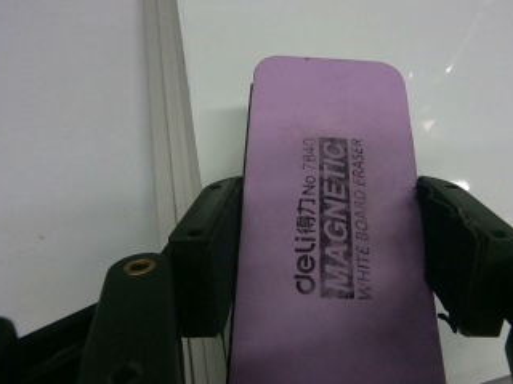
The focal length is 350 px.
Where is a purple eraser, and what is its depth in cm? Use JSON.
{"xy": [335, 319], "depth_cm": 7.7}
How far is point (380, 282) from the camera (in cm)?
8.1
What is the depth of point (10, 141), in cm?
15.3
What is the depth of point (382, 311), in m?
0.079
